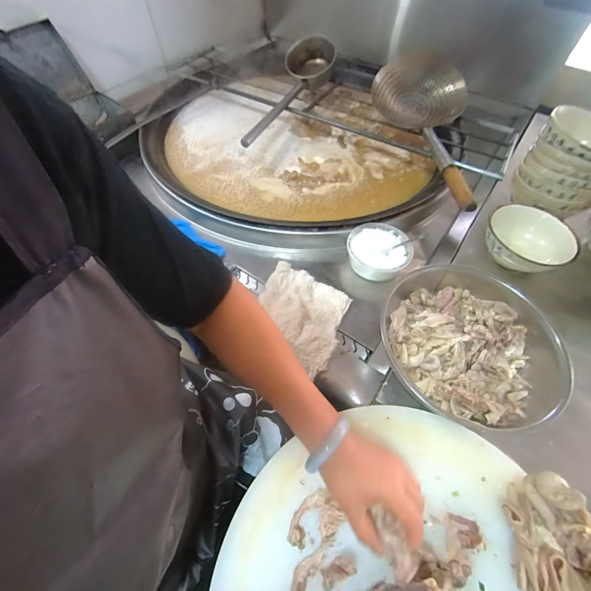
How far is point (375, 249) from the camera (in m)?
0.611
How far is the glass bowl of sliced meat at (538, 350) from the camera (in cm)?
47.1
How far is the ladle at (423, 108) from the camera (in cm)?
63.6
